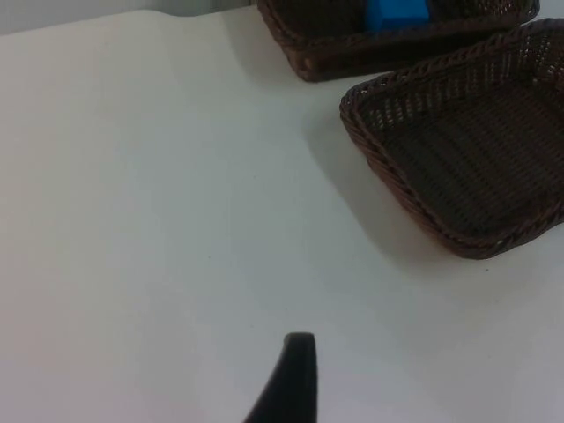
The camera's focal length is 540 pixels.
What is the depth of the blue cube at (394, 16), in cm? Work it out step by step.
Physical size ≈ 6.5 cm
Edges: (366, 16), (428, 16)
Size in pixels = 428 - 366 = 62 px
Depth = focal length × physical size / size in pixels = 540 × 6.5 / 62 = 56.6 cm
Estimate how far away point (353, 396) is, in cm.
40.2
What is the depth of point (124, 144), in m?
0.514
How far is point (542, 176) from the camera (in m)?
0.514
